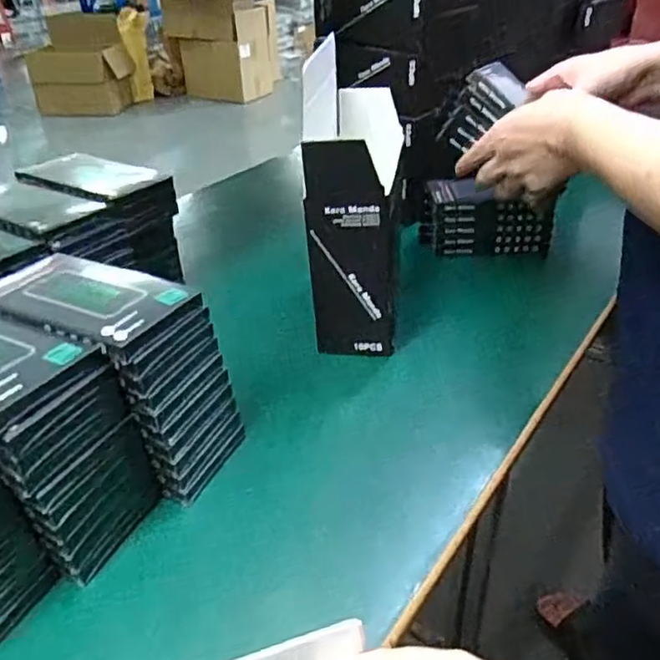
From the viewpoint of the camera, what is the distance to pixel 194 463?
1.424ft

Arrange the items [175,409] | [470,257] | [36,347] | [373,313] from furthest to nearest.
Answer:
1. [470,257]
2. [373,313]
3. [175,409]
4. [36,347]

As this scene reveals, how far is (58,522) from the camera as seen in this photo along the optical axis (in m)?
0.356

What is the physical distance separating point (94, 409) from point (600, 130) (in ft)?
1.253

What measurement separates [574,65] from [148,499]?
0.557 m

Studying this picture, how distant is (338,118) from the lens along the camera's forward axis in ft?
1.964

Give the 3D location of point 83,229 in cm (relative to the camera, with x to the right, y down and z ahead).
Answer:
(-20.9, -8.6, 52.9)

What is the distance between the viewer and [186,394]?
16.53 inches

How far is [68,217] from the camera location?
0.524m

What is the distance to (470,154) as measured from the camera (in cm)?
59.3

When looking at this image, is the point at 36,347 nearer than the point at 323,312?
Yes

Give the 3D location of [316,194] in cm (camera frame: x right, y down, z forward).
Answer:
(-1.1, -10.6, 48.6)

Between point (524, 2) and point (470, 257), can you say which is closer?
point (470, 257)

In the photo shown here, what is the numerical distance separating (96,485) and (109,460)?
16 mm

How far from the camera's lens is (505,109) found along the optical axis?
22.21 inches

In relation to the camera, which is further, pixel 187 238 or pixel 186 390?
pixel 187 238

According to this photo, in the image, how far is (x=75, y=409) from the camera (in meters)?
0.362

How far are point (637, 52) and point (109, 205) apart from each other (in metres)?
0.501

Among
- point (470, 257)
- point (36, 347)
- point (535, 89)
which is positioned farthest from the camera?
point (470, 257)

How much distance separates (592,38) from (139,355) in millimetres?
979

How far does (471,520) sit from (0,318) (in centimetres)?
33.4

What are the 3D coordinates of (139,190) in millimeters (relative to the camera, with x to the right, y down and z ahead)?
(-176, -129, 576)

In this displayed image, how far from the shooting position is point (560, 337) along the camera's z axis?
28.23 inches
